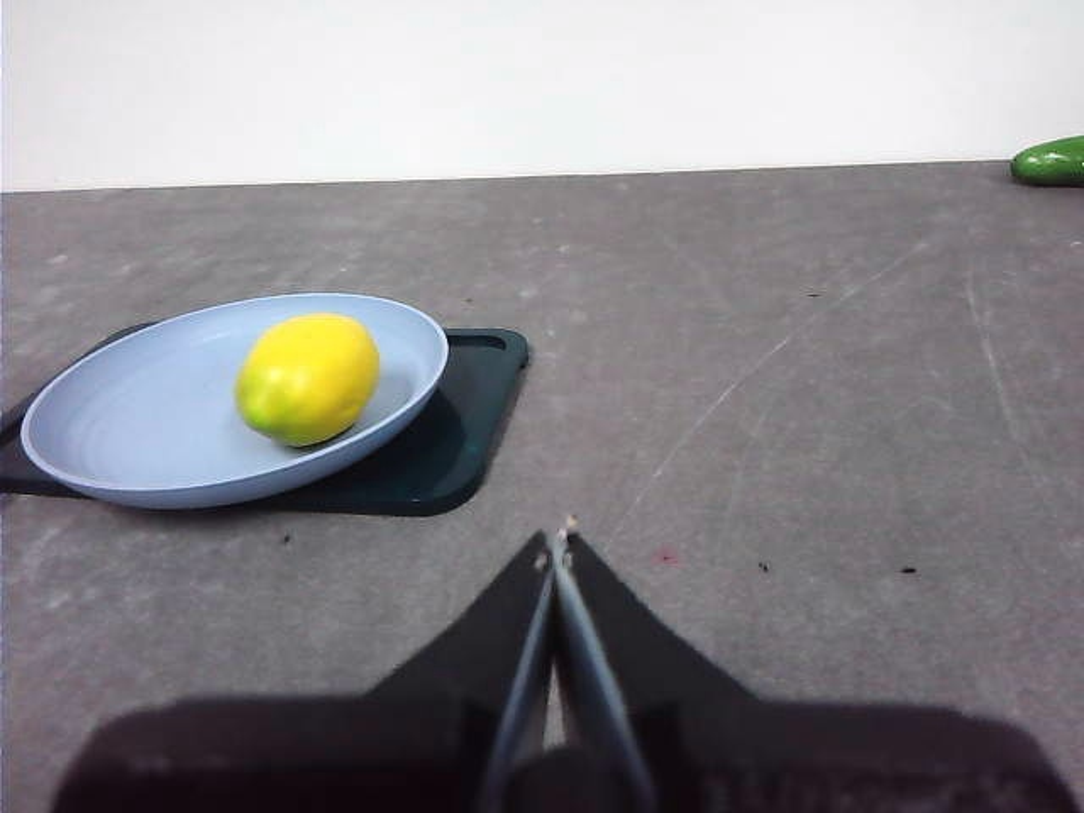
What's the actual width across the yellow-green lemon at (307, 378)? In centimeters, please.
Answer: 5.6
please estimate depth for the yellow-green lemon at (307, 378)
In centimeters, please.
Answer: 33.9
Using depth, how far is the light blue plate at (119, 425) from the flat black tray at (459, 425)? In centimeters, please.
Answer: 17.3
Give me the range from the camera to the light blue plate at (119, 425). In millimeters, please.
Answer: 390
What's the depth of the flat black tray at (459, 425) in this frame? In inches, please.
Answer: 15.1
